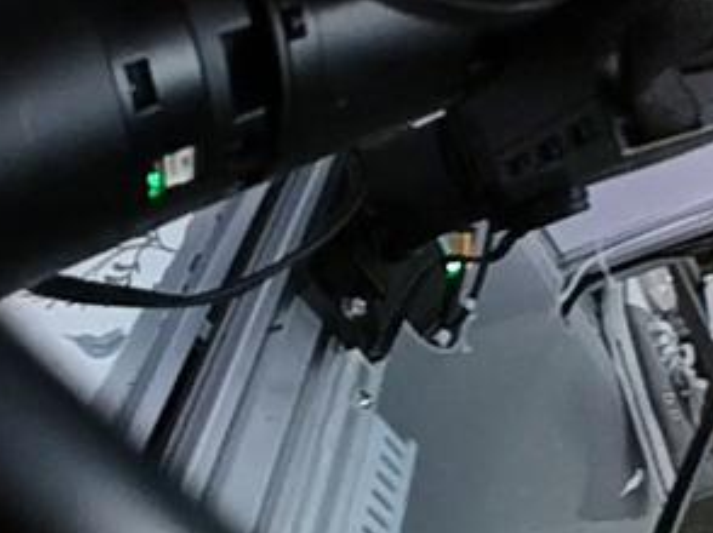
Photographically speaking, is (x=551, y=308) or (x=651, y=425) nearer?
(x=551, y=308)

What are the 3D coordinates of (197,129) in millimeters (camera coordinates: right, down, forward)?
(-20, -18, 103)

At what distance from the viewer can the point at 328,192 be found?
0.436 metres

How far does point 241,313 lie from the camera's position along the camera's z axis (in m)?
0.360

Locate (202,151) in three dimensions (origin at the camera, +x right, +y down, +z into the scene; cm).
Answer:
(-2.0, -1.5, 10.6)

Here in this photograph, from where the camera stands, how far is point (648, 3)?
0.126 metres

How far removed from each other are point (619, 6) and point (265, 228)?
279 mm

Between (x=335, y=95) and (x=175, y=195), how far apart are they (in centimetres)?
2.6

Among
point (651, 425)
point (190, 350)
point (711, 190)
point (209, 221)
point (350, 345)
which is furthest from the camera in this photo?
point (651, 425)

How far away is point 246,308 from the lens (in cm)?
36.3

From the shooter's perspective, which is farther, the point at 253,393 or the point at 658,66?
the point at 253,393

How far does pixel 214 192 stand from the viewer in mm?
114

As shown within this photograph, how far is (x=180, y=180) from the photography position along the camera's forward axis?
107mm

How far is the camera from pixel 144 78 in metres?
0.096

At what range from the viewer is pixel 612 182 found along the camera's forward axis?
69.1 cm

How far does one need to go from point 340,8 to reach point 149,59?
1.10 inches

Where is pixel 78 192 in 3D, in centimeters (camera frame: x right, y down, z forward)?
(-3.4, -0.9, 9.7)

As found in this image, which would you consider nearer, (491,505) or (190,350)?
(190,350)

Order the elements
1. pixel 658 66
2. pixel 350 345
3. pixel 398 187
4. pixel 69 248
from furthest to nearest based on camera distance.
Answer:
pixel 398 187 → pixel 350 345 → pixel 658 66 → pixel 69 248

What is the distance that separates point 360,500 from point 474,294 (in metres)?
0.203

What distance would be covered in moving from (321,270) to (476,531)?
0.182 m

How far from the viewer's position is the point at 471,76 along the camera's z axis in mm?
133

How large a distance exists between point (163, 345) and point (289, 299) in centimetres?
8.7
